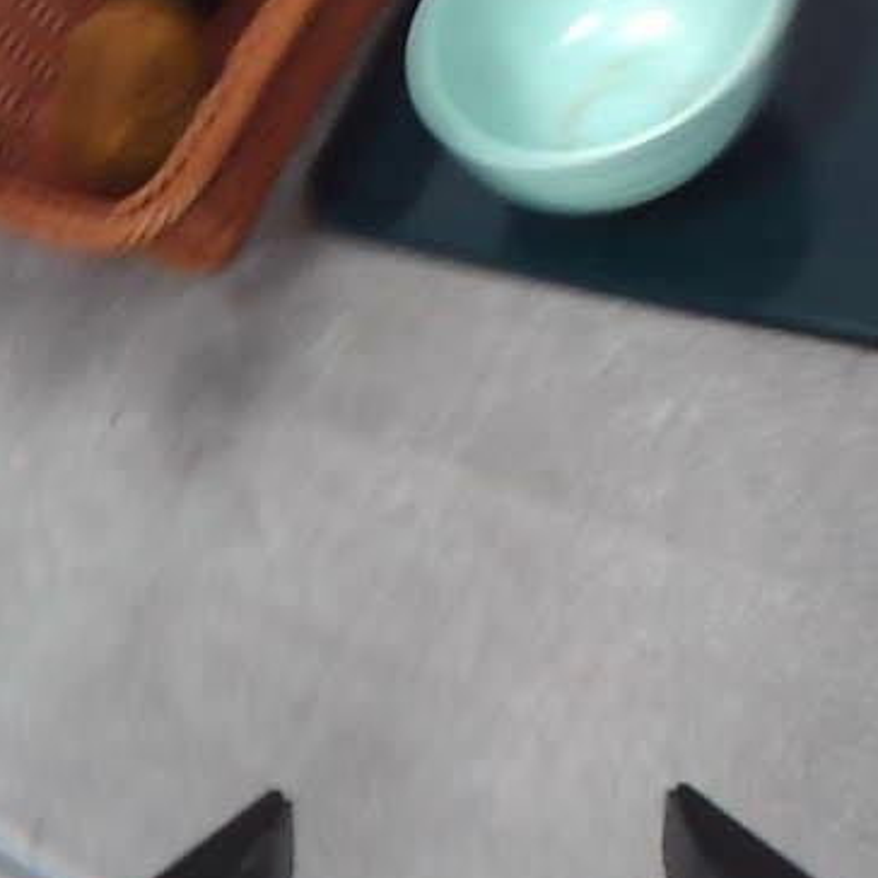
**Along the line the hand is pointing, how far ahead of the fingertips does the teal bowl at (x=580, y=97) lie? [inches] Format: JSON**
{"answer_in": 13.1}

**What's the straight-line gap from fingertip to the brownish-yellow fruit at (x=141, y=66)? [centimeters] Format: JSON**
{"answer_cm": 41.7}

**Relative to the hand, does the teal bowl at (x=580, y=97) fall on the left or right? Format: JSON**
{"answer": "right"}

